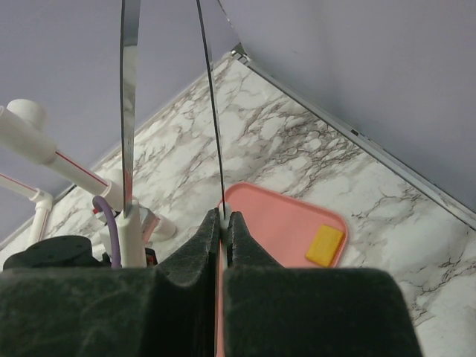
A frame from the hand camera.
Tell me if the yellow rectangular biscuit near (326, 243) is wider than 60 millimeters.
No.
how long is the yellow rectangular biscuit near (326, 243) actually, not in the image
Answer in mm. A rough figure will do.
About 55 millimeters.
